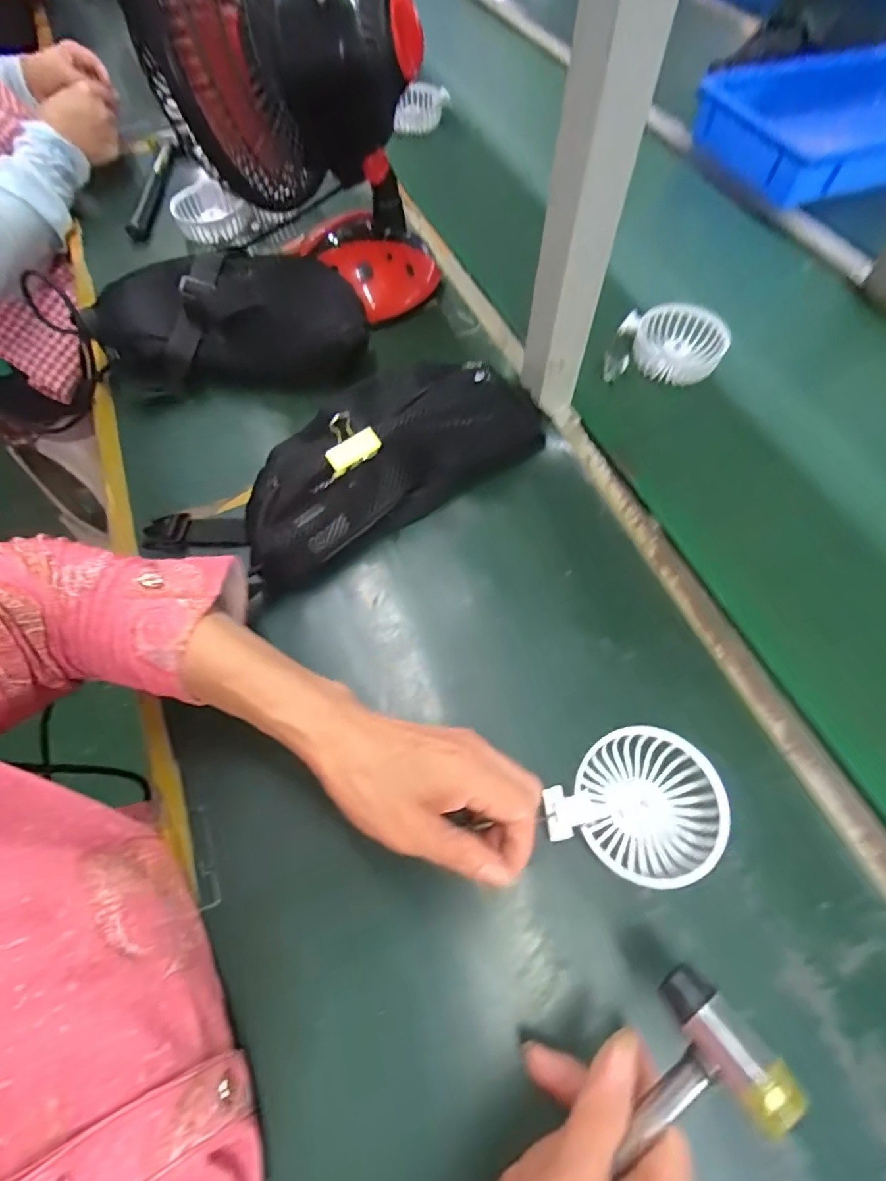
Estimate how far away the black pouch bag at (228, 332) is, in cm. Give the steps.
Opposite edges: (90, 325), (367, 321)
Actual size ≈ 28.6 cm
Apparent size = √((367 − 90)² + (325 − 321)²) = 277 px
Focal length ≈ 520 px
Depth = focal length × actual size ÷ apparent size = 520 × 28.6 ÷ 277 = 53.7 cm
